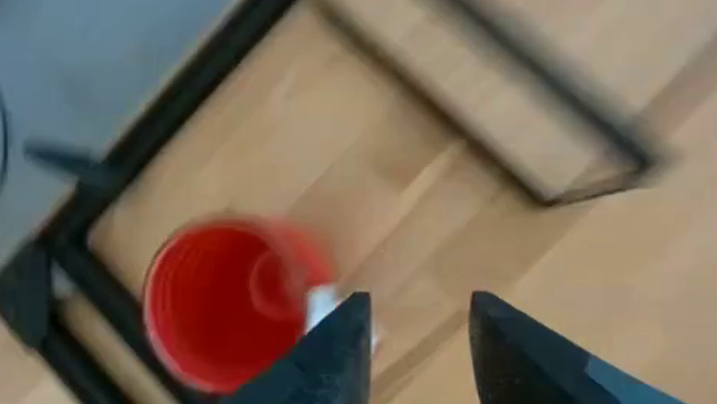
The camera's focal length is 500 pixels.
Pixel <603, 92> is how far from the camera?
Maybe 27.4 centimetres.

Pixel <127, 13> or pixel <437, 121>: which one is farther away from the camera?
Farther: pixel <127, 13>

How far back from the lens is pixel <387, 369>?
Pixel <387, 369> sits about 33.0 centimetres away.

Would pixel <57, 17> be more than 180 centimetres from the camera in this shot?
no

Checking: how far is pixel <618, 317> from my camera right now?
Close to 30.7 centimetres.

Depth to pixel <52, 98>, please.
It's 131.4 centimetres away.

